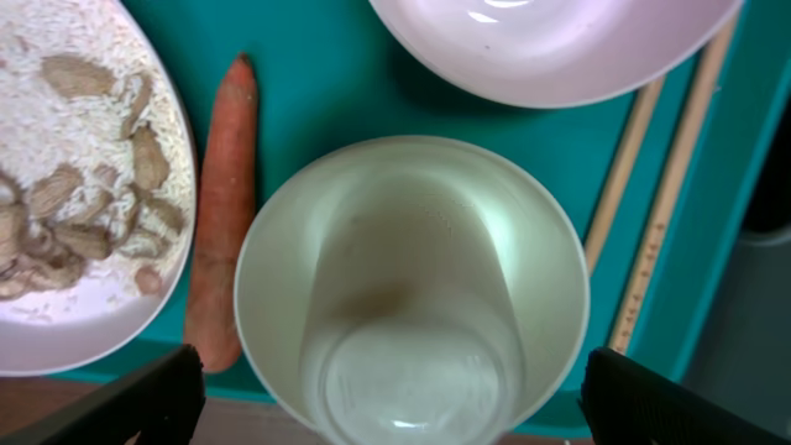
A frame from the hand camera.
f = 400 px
Report the horizontal and vertical correction that brings the gripper in line with the bowl seen at column 534, row 53.
Answer: right 5.5cm and up 6.6cm
Are the gripper fingertips closer than 5cm to the teal tray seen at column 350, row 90?
Answer: nope
How far forward along the approach axis does the bowl seen at column 534, row 53 sit relative to the gripper's fingertips?
Answer: around 9.7cm
